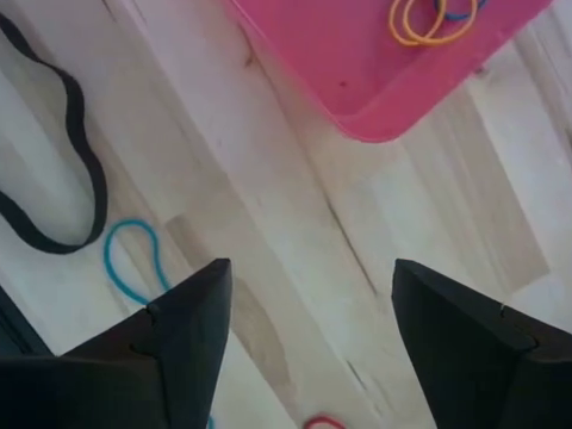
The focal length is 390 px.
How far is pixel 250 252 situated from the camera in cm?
21.6

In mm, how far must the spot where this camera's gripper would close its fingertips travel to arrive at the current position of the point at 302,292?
116

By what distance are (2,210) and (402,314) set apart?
20.7 centimetres

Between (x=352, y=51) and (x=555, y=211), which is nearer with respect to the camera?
(x=352, y=51)

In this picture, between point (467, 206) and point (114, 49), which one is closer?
point (114, 49)

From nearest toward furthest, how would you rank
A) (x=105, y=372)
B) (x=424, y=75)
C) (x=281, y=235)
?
(x=105, y=372)
(x=424, y=75)
(x=281, y=235)

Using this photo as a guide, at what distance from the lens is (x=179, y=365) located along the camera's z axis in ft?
0.211

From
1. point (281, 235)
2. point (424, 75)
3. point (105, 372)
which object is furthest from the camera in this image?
point (281, 235)

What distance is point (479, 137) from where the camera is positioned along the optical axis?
0.210 metres

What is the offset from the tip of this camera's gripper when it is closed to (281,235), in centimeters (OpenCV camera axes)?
(-1.2, -0.7, 10.6)

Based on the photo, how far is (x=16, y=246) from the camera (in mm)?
210

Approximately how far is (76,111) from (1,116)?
4.1cm

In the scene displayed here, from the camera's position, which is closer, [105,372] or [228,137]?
[105,372]

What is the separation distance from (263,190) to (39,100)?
0.124 metres

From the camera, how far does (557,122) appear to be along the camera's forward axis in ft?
0.689

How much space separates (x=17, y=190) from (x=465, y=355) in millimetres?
224

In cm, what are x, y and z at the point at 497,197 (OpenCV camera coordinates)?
(11.8, -1.0, 21.6)

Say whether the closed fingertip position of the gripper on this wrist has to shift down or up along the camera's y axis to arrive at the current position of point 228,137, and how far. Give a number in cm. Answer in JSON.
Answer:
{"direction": "up", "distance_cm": 5.9}

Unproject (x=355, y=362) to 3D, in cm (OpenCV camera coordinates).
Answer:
(4.2, 8.9, 23.1)

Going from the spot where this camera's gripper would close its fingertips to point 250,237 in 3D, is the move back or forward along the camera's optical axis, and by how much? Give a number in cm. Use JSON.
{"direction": "forward", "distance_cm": 10.5}

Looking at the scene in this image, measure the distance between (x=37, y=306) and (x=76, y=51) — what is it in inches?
5.55

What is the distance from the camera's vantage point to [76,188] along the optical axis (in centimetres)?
20.5

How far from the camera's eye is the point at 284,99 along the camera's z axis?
202 millimetres

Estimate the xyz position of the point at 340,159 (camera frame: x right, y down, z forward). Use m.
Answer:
(0.029, -0.030, 0.209)

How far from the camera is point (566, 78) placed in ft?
0.675

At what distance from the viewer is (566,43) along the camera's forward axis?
0.665 ft

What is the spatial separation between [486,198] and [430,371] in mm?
159
